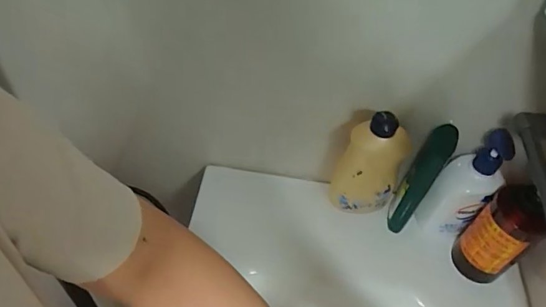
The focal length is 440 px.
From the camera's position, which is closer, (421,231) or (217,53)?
(217,53)

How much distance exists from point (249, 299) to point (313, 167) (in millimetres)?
350

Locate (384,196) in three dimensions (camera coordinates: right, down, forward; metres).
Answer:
(0.162, 0.062, 0.634)

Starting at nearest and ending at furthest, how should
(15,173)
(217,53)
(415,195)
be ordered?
(15,173)
(217,53)
(415,195)

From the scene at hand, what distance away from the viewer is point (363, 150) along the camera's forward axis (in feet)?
1.787

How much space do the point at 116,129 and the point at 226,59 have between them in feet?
0.593

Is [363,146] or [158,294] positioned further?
[363,146]

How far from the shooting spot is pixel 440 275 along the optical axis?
608mm

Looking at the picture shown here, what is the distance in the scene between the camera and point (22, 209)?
0.769ft

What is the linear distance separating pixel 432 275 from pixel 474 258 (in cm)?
6.0

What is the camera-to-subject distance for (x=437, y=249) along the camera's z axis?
0.626 meters

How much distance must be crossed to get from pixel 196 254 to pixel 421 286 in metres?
0.385

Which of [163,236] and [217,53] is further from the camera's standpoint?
[217,53]

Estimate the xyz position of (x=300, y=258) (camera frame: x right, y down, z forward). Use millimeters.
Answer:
(38, 147, 615)

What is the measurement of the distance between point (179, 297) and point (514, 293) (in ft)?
1.649

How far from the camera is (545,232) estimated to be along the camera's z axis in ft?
1.712

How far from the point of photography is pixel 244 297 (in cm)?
34.2

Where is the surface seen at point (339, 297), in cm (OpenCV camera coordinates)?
(9.1, 19.7, 59.8)

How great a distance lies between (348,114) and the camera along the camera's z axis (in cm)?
59.2

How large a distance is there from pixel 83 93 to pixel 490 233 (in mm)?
535

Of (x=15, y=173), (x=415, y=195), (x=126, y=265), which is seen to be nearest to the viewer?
(x=15, y=173)

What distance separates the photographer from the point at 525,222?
0.539 m

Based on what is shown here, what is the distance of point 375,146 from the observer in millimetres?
541
